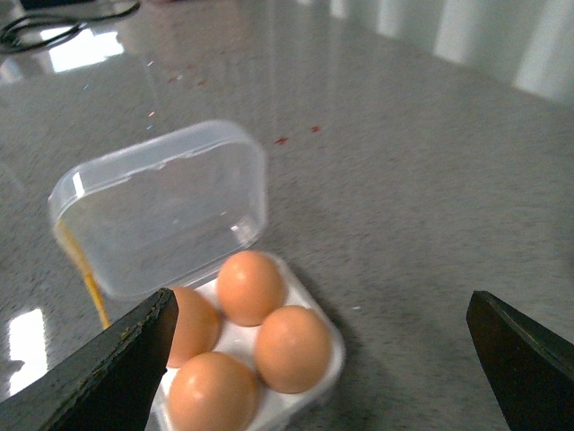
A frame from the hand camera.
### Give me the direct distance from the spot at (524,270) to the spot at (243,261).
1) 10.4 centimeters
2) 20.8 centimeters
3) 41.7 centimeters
2) 20.8 centimeters

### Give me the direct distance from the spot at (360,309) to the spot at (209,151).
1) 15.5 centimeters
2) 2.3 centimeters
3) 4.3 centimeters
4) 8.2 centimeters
1) 15.5 centimeters

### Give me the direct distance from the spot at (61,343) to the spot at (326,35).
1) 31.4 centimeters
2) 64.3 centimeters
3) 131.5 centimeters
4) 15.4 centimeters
2) 64.3 centimeters

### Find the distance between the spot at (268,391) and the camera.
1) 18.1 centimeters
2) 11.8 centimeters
1) 18.1 centimeters

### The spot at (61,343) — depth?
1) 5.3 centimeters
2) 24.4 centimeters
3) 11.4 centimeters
2) 24.4 centimeters

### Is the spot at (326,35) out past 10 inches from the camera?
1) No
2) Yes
2) Yes

